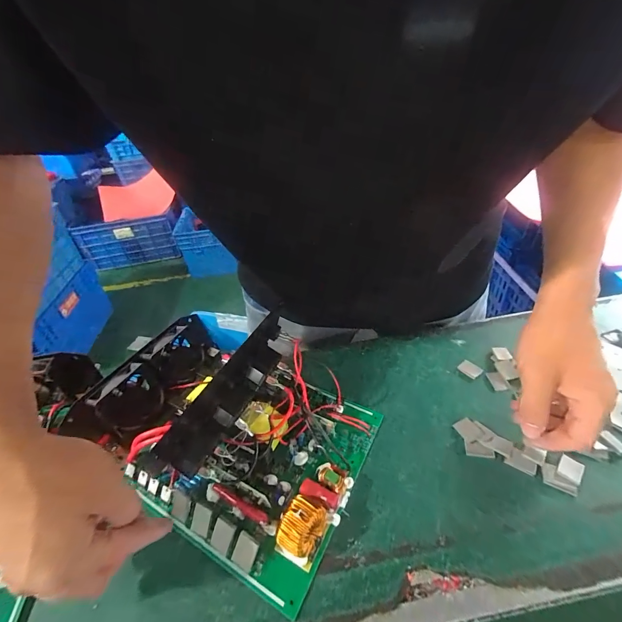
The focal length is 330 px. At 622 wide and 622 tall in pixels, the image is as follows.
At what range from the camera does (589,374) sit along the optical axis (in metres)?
0.270

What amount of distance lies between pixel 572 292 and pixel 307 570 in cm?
31.2

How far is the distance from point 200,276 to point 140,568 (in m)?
1.900

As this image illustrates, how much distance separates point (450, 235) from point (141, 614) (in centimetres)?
51.5

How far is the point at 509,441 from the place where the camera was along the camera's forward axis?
32.4 centimetres

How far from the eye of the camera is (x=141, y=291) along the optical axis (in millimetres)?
2124

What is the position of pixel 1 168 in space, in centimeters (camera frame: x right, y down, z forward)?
(-23.3, -10.8, 24.8)

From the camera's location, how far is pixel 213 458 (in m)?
0.297

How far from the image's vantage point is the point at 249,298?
0.510 meters

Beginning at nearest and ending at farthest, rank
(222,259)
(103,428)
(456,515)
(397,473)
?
(456,515), (397,473), (103,428), (222,259)

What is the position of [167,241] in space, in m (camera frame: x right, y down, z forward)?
(-0.987, -0.484, 2.274)

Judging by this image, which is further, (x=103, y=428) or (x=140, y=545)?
(x=103, y=428)

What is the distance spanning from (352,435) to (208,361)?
207 millimetres

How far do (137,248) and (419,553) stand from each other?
92.06 inches

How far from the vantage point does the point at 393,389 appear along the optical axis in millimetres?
394

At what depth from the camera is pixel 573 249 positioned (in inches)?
11.07

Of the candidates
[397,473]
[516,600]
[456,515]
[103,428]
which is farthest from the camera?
[103,428]

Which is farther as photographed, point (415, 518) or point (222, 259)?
point (222, 259)

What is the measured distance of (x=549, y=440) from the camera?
29.5 cm

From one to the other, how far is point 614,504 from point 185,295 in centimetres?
203.0

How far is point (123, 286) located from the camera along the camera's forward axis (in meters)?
2.072

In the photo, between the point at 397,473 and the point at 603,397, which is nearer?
the point at 603,397

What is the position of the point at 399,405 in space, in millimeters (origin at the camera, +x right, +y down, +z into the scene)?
(100, 106, 376)
